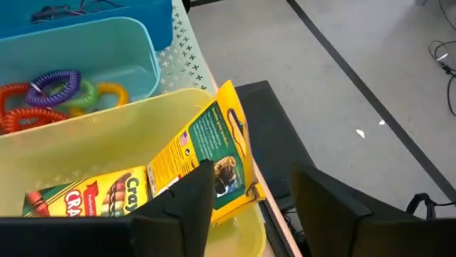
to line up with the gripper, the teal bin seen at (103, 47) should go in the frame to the right.
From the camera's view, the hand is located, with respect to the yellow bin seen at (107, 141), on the right.
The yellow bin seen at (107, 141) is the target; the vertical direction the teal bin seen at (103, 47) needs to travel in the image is down.
